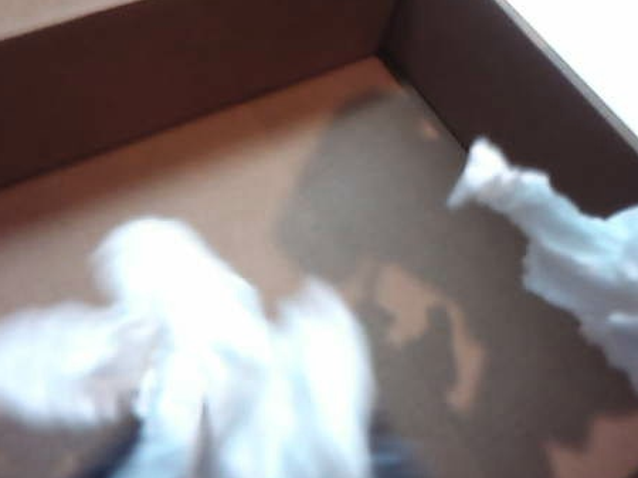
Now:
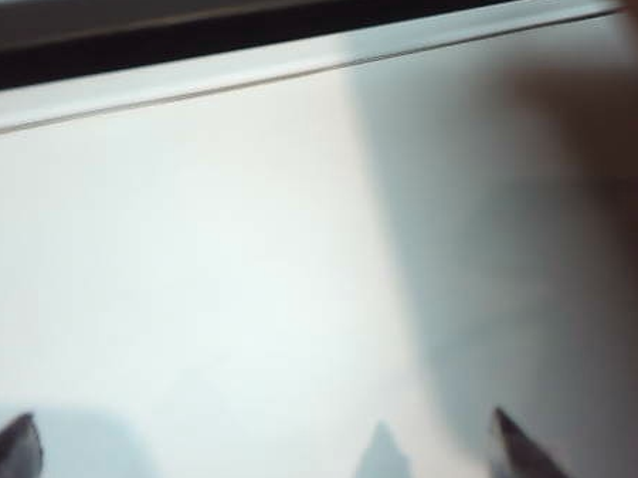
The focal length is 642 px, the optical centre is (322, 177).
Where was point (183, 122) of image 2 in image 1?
out of view
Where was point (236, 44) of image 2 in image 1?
out of view
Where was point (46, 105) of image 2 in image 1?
out of view
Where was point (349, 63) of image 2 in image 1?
out of view
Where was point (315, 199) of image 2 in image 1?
out of view
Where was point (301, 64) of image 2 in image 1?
out of view
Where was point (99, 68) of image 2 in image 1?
out of view
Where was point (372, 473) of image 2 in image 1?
out of view
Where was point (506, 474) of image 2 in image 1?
on the gripper
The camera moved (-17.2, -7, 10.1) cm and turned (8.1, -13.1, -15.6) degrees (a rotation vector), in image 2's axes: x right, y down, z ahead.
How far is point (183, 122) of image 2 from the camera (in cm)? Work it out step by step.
Match in image 1: out of view, so can't triangulate
Estimated depth ≈ 18.1 cm
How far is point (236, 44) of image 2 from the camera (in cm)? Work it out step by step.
Match in image 1: out of view, so can't triangulate
Estimated depth ≈ 20.2 cm
